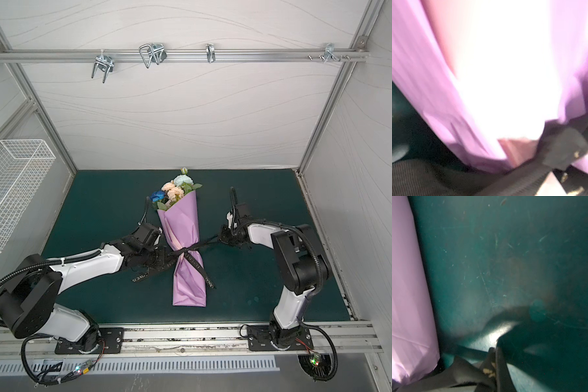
the surface at (473, 147)–the surface at (409, 87) distance	3 centimetres.
measured depth of the surface at (502, 175)	11 centimetres.
the surface at (551, 71) behind the surface at (473, 147) (depth)	3 centimetres.
